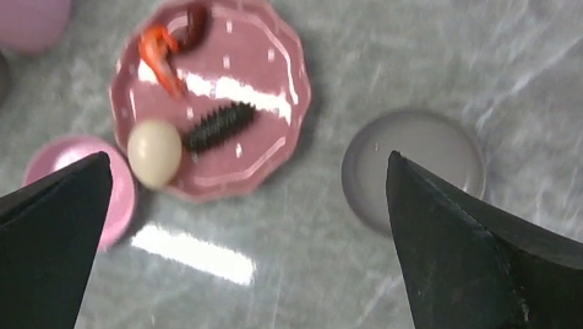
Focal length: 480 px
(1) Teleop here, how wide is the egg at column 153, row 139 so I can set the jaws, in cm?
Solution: I'd estimate 4.8 centimetres.
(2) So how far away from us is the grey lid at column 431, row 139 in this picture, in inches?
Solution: I'd estimate 15.5 inches.
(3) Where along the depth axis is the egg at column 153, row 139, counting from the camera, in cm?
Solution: The depth is 42.4 centimetres.
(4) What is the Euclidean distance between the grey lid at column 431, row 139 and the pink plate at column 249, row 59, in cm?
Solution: Around 17.6 centimetres.
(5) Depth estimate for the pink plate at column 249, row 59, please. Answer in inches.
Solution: It's about 17.8 inches away.
